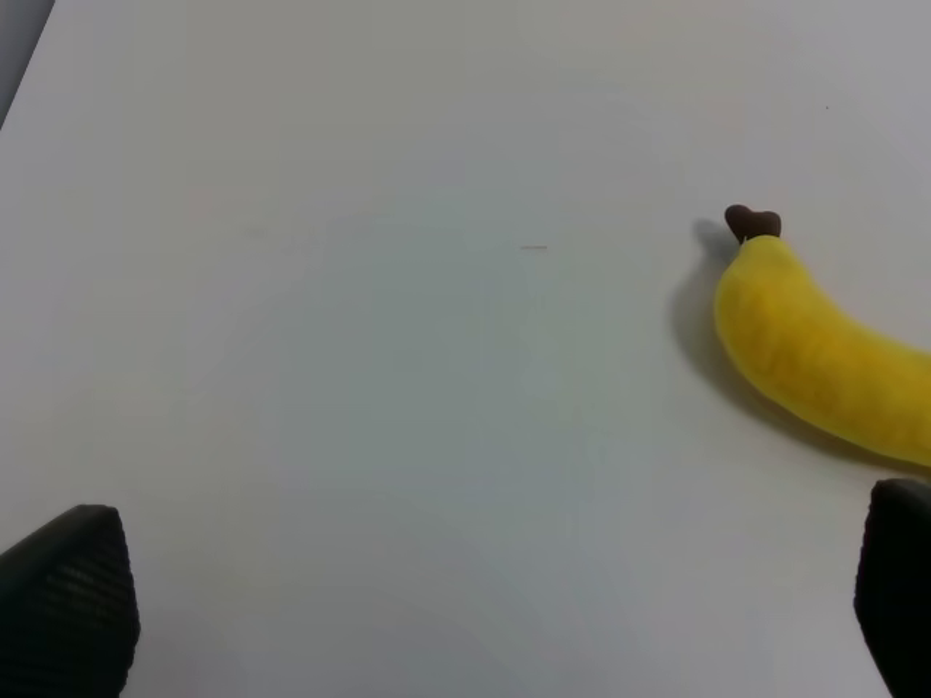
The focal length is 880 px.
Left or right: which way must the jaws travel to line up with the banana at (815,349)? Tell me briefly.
right
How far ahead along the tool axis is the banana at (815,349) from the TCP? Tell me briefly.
Approximately 24.4 cm.
